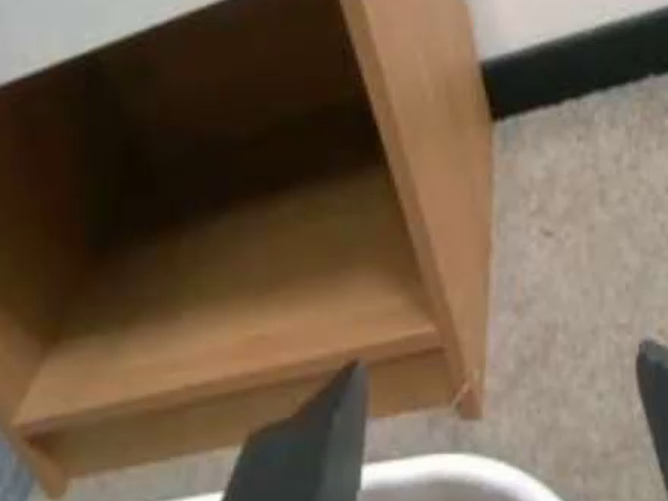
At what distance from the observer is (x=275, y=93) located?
2.705 feet

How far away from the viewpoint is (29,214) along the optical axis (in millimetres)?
728

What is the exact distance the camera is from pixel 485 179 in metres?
0.722

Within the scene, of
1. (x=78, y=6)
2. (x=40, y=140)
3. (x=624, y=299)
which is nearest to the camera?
(x=78, y=6)

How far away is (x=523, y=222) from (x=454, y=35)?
0.492 feet

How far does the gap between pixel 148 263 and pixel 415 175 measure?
0.354 meters

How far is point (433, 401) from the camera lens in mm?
602

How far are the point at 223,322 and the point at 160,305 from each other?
0.080m

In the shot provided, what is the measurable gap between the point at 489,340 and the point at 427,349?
0.087 m

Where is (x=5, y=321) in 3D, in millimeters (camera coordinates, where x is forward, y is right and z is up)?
(678, -276, -47)

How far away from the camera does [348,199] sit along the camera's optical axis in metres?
0.698

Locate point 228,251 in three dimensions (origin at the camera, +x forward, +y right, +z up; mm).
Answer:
(720, -95, -2)

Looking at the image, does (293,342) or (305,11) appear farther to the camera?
(305,11)

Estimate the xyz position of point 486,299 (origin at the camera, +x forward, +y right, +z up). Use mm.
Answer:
(645, 137, -33)

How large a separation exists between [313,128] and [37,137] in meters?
0.262

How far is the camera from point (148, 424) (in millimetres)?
671

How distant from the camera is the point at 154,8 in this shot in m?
0.443

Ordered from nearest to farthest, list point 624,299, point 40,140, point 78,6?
point 78,6 → point 624,299 → point 40,140

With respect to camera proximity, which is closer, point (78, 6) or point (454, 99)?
point (78, 6)

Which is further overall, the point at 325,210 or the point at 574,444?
the point at 325,210

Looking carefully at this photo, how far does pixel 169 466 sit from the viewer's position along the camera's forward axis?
0.671 m

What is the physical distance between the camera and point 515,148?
78.3 cm

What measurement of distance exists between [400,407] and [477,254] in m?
0.123
